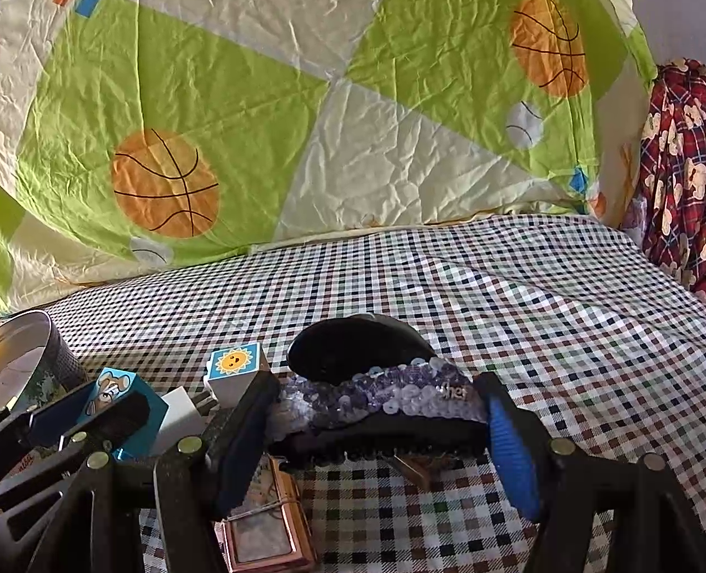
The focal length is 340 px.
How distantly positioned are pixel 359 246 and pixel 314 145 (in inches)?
5.48

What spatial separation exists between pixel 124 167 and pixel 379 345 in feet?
1.43

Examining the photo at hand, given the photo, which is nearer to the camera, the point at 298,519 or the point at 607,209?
the point at 298,519

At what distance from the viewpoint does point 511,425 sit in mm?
77

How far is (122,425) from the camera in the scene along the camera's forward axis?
0.386 feet

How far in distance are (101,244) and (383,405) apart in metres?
0.52

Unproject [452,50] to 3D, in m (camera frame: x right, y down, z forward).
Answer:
(0.118, -0.295, 0.338)

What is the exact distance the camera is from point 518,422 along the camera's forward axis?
0.08 meters

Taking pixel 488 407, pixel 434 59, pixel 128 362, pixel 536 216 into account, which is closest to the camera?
pixel 488 407

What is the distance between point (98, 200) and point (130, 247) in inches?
3.52

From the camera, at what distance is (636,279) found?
27.8 cm

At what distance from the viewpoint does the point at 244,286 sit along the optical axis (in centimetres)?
38.2

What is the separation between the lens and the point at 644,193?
1.405 feet

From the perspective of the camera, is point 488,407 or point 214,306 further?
point 214,306

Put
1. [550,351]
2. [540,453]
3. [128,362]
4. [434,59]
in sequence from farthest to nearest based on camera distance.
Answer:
[434,59]
[128,362]
[550,351]
[540,453]

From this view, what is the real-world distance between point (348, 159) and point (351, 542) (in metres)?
0.39

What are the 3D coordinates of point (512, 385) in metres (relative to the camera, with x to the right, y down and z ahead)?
(0.104, 0.065, 0.200)

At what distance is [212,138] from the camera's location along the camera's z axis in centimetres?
36.3

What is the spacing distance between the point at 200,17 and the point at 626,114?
665 millimetres

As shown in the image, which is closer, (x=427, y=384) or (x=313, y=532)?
(x=427, y=384)

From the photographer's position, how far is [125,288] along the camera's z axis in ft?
1.40

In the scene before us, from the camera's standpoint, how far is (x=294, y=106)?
1.179 feet

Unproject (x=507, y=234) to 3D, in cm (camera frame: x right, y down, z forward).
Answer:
(18.7, -6.4, 38.4)
